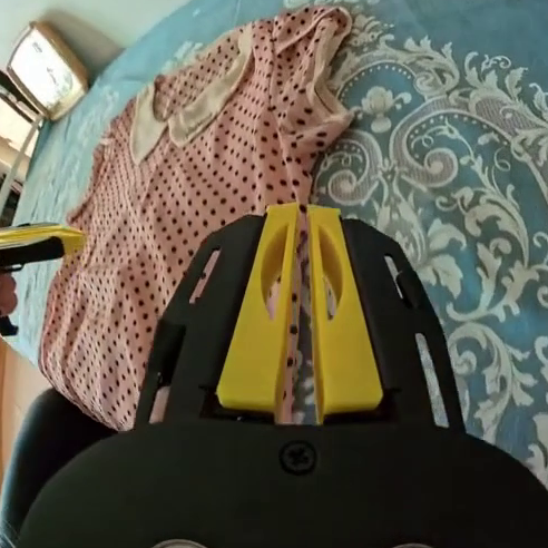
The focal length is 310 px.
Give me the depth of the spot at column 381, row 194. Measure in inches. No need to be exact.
10 inches.
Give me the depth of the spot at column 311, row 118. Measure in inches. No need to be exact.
12 inches.
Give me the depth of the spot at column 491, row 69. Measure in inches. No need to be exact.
8 inches.
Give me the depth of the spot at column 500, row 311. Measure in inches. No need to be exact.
7 inches.
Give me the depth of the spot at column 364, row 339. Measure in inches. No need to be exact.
3 inches.
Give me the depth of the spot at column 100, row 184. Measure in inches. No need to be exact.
23 inches.
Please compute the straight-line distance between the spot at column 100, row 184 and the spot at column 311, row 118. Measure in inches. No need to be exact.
20 inches.
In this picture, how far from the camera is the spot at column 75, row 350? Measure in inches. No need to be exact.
17 inches.
